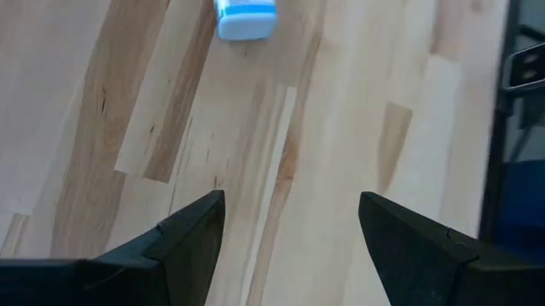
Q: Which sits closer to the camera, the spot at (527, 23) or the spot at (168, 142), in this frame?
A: the spot at (168, 142)
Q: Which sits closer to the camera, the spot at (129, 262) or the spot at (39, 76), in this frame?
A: the spot at (129, 262)
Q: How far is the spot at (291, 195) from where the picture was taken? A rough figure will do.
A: 254 millimetres
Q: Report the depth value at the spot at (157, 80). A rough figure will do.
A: 239 millimetres
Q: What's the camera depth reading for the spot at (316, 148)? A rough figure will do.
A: 264 millimetres
